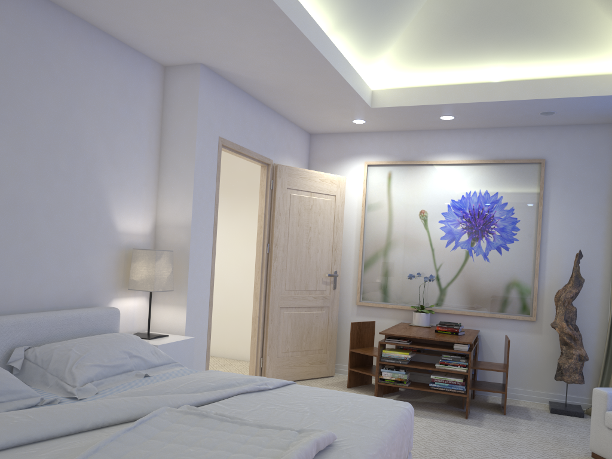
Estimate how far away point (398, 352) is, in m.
4.428
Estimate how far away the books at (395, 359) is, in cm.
443.1
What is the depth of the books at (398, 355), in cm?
443.9
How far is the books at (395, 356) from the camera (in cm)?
443.6
